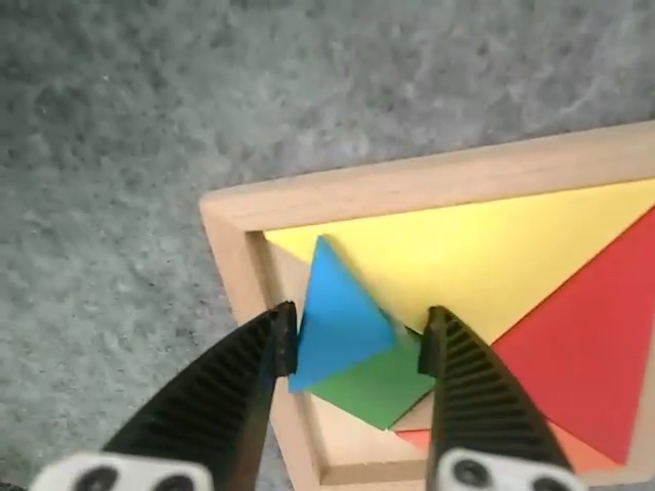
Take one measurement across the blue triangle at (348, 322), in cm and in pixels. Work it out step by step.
Physical span ≈ 2.4 cm
Edges: (303, 313), (393, 331)
Apparent span = √((393 - 303)² + (331 - 313)²) = 92 px
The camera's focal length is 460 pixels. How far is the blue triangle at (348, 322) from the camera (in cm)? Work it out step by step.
Distance from the camera = focal length × physical span / apparent span = 460 × 2.4 / 92 = 12.0 cm
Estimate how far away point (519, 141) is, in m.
0.112
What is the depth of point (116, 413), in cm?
16.3
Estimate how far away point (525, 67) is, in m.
0.104
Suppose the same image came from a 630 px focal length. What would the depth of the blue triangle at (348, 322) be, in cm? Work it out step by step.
Distance from the camera = focal length × physical span / apparent span = 630 × 2.4 / 92 = 16.4 cm
